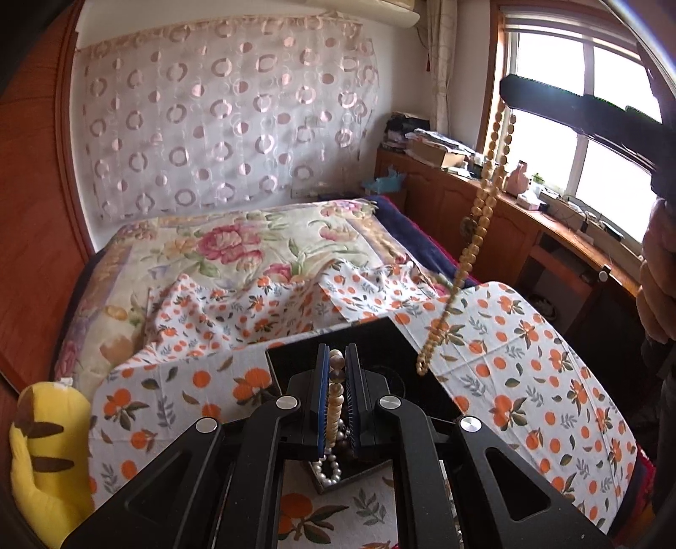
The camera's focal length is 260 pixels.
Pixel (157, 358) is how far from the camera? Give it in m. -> About 0.41 m
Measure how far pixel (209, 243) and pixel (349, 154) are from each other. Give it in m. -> About 1.46 m
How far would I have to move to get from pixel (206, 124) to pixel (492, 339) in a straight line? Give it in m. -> About 1.95 m
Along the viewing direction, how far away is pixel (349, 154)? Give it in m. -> About 1.92 m
